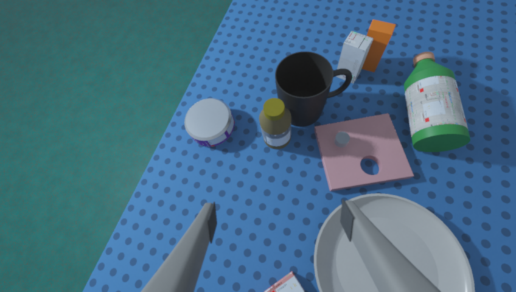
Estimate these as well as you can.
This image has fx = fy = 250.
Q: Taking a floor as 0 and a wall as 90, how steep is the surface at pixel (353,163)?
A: 0 degrees
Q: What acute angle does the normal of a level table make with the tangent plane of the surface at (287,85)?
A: 4 degrees
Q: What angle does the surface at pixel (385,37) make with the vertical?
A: 0 degrees
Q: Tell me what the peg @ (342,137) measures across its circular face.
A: 2 centimeters
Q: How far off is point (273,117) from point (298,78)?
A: 13 centimeters
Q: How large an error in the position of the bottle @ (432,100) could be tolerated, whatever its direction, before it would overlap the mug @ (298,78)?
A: 9 centimeters
